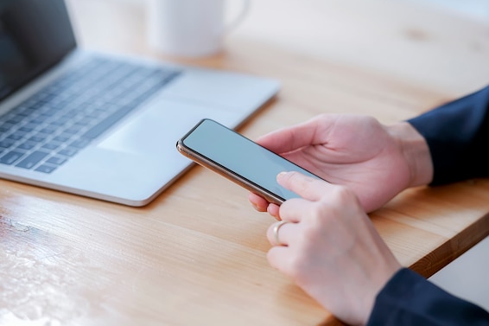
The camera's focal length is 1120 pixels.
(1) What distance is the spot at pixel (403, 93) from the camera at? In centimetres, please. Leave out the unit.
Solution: 112.1
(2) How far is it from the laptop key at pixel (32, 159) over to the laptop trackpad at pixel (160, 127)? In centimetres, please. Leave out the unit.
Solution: 12.1
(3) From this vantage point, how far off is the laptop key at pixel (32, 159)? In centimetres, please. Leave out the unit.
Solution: 94.5
